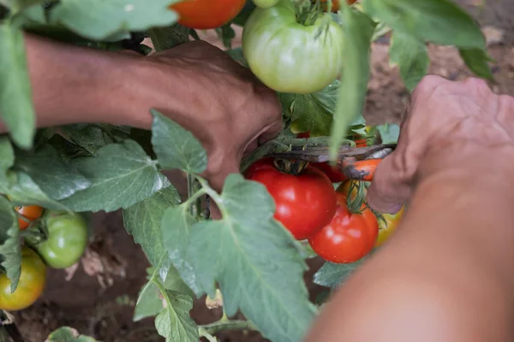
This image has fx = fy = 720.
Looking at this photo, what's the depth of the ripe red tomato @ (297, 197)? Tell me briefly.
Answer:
Maybe 59 cm.
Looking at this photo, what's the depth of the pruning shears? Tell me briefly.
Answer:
Maybe 55 cm.
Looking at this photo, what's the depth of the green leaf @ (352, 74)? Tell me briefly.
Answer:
Maybe 38 cm.
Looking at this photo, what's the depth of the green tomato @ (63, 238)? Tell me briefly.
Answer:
Maybe 67 cm.
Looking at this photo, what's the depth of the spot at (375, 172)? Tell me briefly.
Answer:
Maybe 54 cm.
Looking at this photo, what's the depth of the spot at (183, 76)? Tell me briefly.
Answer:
Maybe 50 cm.
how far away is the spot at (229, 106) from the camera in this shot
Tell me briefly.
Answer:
About 51 cm from the camera.
